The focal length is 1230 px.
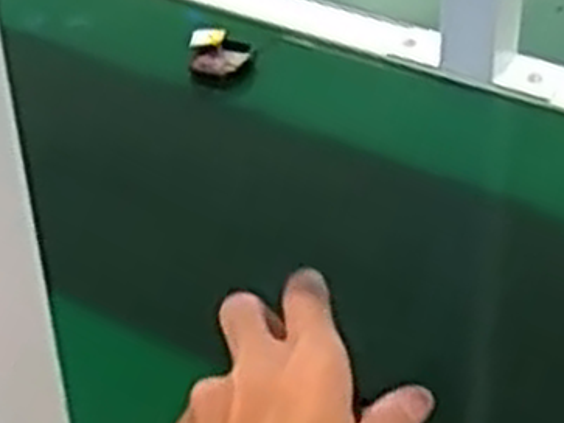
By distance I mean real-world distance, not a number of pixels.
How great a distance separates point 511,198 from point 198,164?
23.8 cm

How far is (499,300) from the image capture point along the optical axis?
0.953 meters

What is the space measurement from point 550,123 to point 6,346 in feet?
1.706

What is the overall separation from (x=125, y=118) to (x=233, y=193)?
0.096m

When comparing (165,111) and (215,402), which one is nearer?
(215,402)

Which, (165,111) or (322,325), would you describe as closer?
(322,325)

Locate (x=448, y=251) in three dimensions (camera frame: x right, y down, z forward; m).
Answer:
(0.123, 0.029, 0.921)

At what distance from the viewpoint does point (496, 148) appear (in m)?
0.875

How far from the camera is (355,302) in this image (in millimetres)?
917

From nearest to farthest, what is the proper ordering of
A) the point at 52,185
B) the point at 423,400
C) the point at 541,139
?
the point at 423,400 < the point at 52,185 < the point at 541,139

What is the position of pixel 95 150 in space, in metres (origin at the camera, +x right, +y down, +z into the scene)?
(-0.123, -0.040, 0.809)

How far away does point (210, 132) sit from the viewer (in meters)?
0.834

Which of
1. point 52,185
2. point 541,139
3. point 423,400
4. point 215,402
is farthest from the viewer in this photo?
point 541,139

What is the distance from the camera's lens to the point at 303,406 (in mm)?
441

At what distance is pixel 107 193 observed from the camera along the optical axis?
81.8 cm

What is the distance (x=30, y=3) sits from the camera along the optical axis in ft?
2.921

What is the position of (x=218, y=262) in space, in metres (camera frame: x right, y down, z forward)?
(-0.045, 0.035, 0.866)

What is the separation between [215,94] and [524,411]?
38.3 centimetres

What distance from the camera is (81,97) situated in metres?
0.791

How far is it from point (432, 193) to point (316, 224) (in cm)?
8.9

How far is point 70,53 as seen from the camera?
0.781 m

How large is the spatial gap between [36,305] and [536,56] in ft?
1.518

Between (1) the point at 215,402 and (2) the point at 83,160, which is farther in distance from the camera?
(2) the point at 83,160
